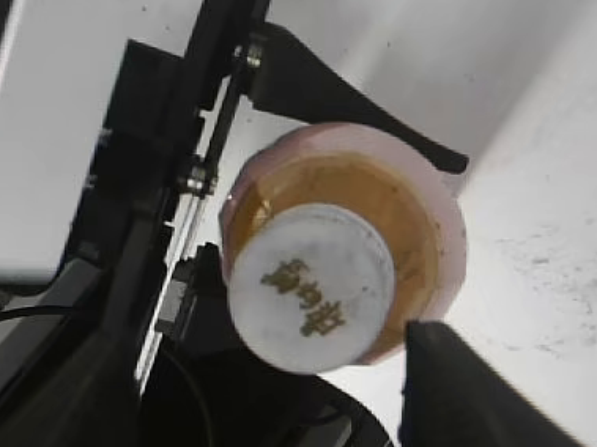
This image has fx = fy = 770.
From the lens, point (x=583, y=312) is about 347 mm away.
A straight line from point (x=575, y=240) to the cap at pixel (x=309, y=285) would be 236 mm long.
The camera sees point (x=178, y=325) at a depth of 241 mm.
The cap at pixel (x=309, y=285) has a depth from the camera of 140 mm.
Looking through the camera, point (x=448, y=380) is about 98 mm away.
